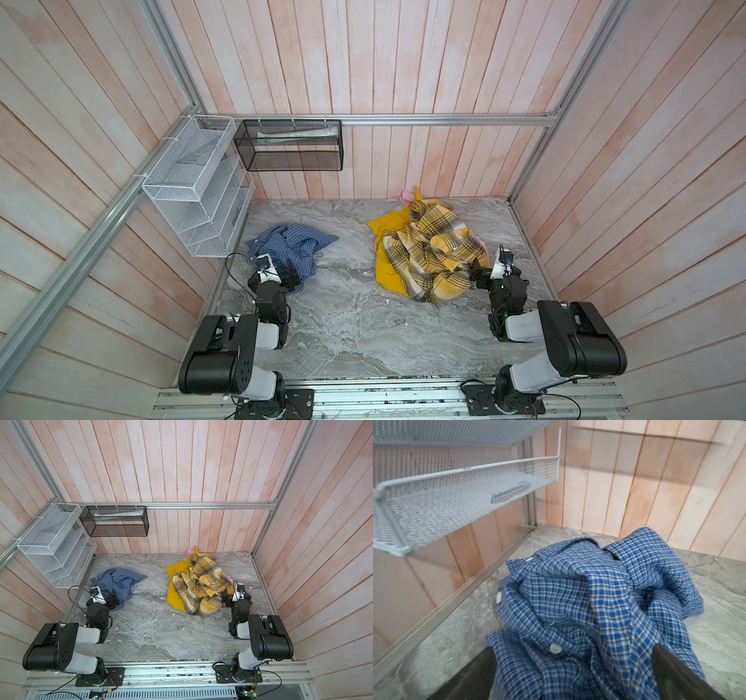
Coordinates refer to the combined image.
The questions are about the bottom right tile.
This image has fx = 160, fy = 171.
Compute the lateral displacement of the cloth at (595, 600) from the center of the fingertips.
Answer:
Right 17 millimeters
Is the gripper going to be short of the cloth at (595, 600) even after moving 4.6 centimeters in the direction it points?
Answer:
No
